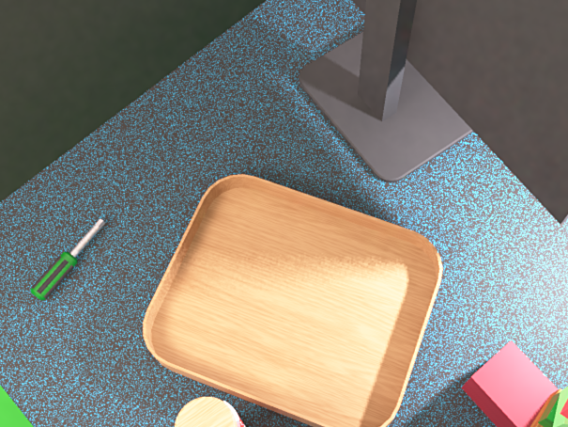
the monitor seen at column 510, row 72 or the tray seen at column 296, row 306 in front: monitor
the spot at column 339, row 92 vs the spot at column 214, row 367 farther: spot at column 339, row 92
greater camera distance (the spot at column 260, row 125, the spot at column 373, row 367): spot at column 260, row 125
